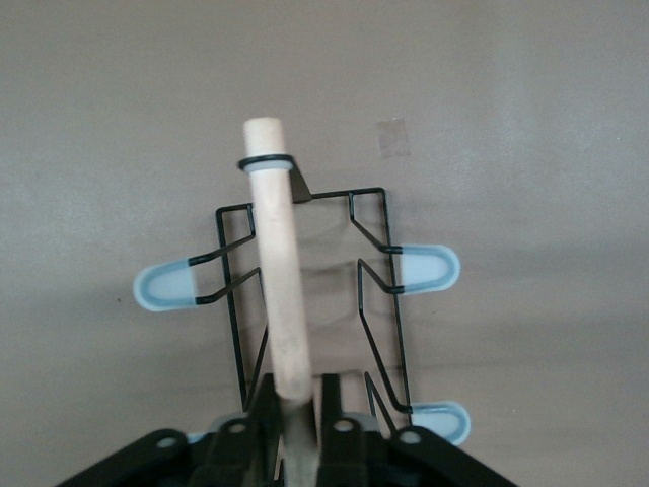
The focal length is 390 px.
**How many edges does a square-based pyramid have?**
Eight

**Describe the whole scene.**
A pale, round rod runs up the middle of the view from between the black jaws of a gripper, with a dark ring near its top end. Behind it is a black bent-wire rack whose looped ends are covered in light blue. The background is a plain greyish surface with a small, faint square patch on it.

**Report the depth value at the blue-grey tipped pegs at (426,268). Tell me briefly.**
16.5 cm.

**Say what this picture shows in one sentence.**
A black gripper is at a pale rod in front of a black wire rack with light blue tips, against a plain grey surface.

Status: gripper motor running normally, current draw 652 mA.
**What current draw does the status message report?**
652 mA

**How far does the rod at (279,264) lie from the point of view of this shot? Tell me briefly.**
Around 13.3 cm.

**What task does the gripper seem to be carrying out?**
Handling a pale rod at a wire rack

